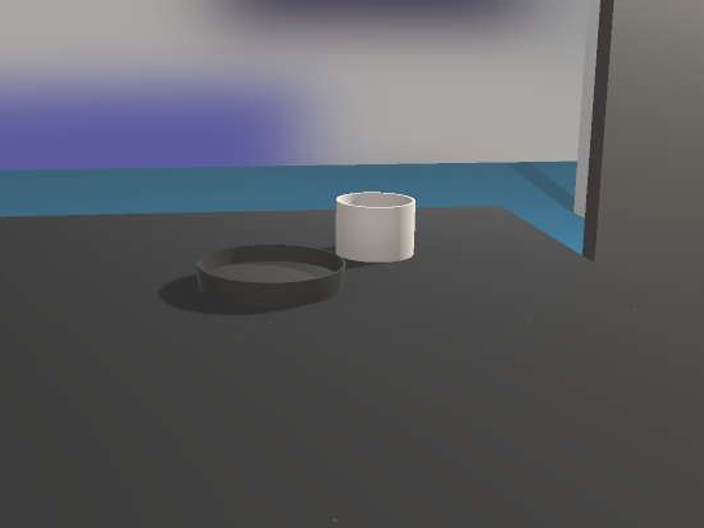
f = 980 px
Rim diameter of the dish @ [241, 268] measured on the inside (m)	0.129 meters
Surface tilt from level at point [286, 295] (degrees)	85 degrees
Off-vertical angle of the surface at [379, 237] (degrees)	0 degrees
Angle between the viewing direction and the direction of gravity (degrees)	75 degrees
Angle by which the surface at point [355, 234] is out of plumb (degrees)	0 degrees
